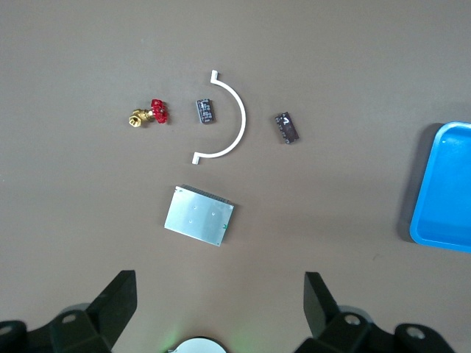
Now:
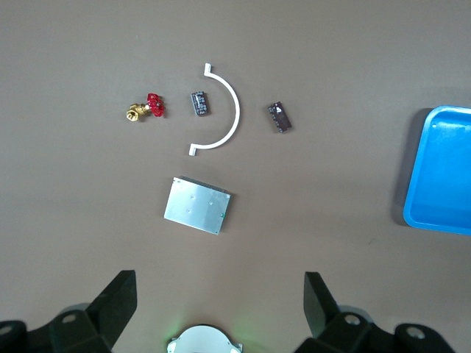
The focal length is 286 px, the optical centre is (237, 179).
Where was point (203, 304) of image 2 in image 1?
[202, 316]
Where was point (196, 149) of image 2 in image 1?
[200, 158]
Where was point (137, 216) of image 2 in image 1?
[137, 224]
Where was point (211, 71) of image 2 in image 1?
[218, 79]
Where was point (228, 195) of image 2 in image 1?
[231, 206]
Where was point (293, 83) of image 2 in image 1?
[301, 93]
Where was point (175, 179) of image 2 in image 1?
[177, 188]
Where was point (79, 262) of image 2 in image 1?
[75, 269]
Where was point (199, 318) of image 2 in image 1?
[196, 330]
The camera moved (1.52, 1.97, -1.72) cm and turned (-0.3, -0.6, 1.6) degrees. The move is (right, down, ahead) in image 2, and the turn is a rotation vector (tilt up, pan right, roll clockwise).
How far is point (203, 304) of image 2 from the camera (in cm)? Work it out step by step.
In image 1: (202, 316)
Lens distortion: small
With the camera's turn undone = (202, 316) rotated by (0.3, 0.6, -1.6) degrees = (209, 315)
Shift in y = 315 − 304 = 11 px
Pixels from centre = 315 − 179 = 136 px
Depth = (focal length × move down − pixels from centre × move ahead) ÷ shift = (286 × 1.97 − 136 × (-1.72)) ÷ 11 = (563.42 − (-233.92)) ÷ 11 = 797.34 ÷ 11 = 72.5 cm
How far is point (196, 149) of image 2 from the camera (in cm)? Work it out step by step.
In image 1: (200, 158)
Lens distortion: small
With the camera's turn undone = (200, 158) rotated by (0.3, 0.6, -1.6) degrees = (202, 158)
Shift in y = 158 − 149 = 9 px, too small to triangulate
Depth ≈ 65.0 cm
